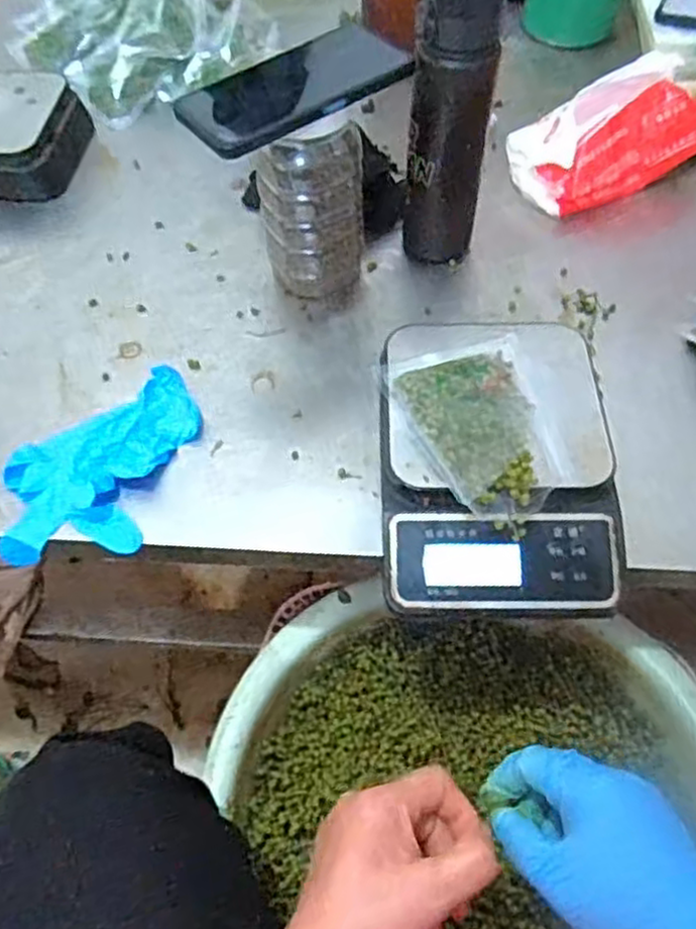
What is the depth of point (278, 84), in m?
0.516
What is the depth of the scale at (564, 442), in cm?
50.2
